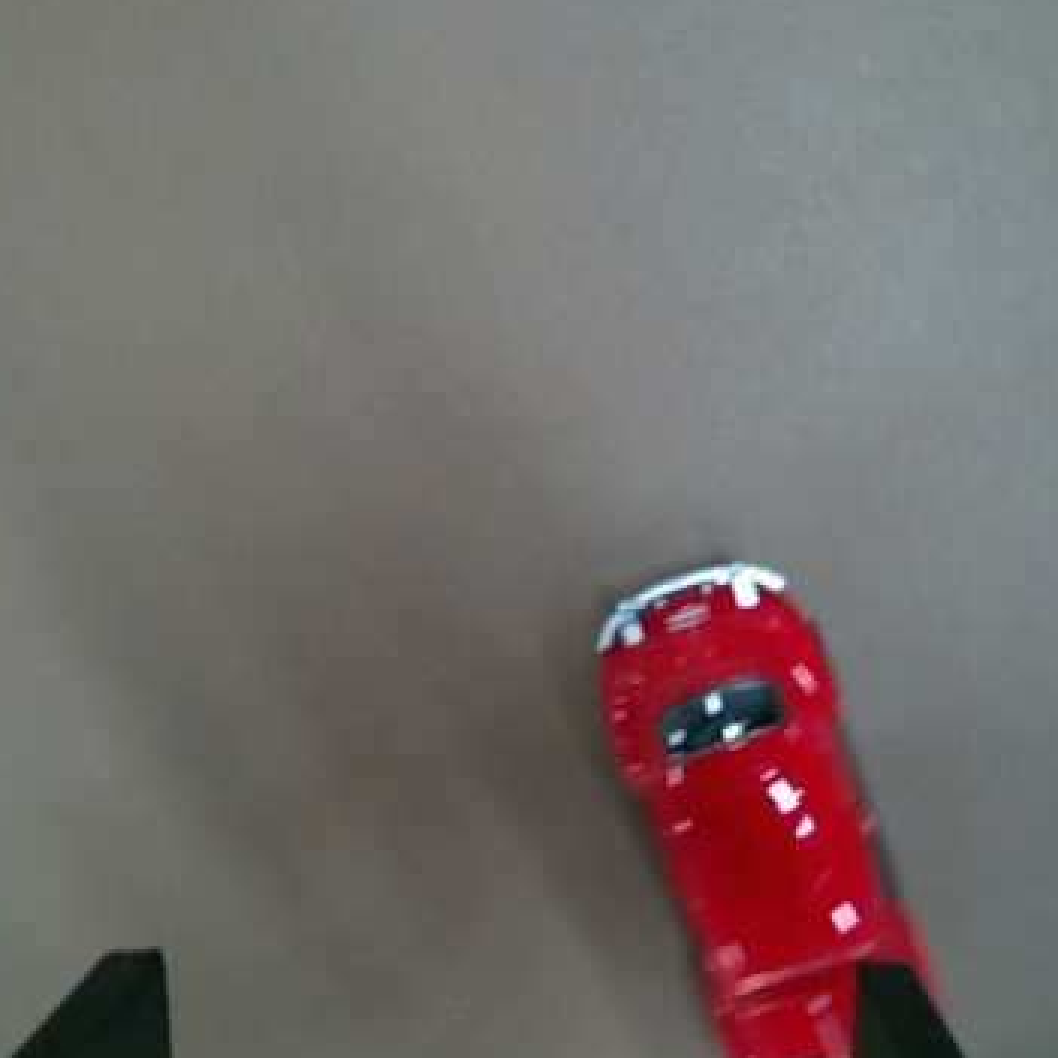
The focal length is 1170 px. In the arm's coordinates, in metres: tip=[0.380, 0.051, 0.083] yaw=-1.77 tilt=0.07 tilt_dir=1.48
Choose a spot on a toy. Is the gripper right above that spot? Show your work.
Toy: pixel (721, 694)
Spot straight below the gripper: (571, 794)
Gap right in the image ≈ 0.031 m
Gap up in the image ≈ 0.028 m
Image right, in the arm's axes = (cos(yaw), sin(yaw)) = (cos(-1.77), sin(-1.77)) = (-0.198, -0.980)
Image up, in the arm's axes = (-sin(yaw), cos(yaw)) = (0.980, -0.198)
Move = gap right × image right + gap up × image up = 0.031 × (-0.198, -0.980) + 0.028 × (0.980, -0.198) = (0.021, -0.036) m
New position = tip + move = (0.380, 0.051) + (0.021, -0.036) = (0.401, 0.015) m
Length of the move = √(0.021² + (-0.036)²) = 0.042 m
Lined up (within 0.02 m)? 0.042 ≥ 0.02, so no
